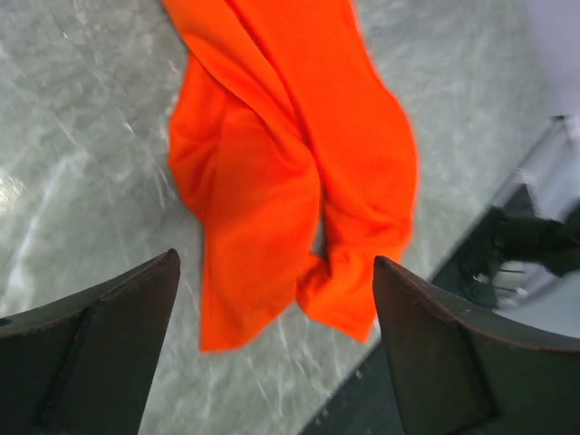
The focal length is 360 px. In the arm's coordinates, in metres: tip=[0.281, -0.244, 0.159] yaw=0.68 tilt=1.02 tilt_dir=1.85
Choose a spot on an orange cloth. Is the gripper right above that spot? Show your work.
Orange cloth: pixel (286, 127)
Spot straight below the gripper: (181, 245)
Error right in the picture: about 0.065 m
Error up in the picture: about 0.089 m
Picture right, in the arm's axes = (cos(yaw), sin(yaw)) = (cos(0.68), sin(0.68)) = (0.778, 0.629)
Picture up, in the arm's axes = (-sin(yaw), cos(yaw)) = (-0.629, 0.778)
Move = error right * picture right + error up * picture up = 0.065 * (0.778, 0.629) + 0.089 * (-0.629, 0.778) = (-0.005, 0.110) m
New position = tip + move = (0.281, -0.244) + (-0.005, 0.110) = (0.276, -0.134) m
Length of the move = sqrt((-0.005)^2 + 0.110^2) = 0.110 m
Lined up (within 0.02 m)? 0.110 >= 0.02, so no
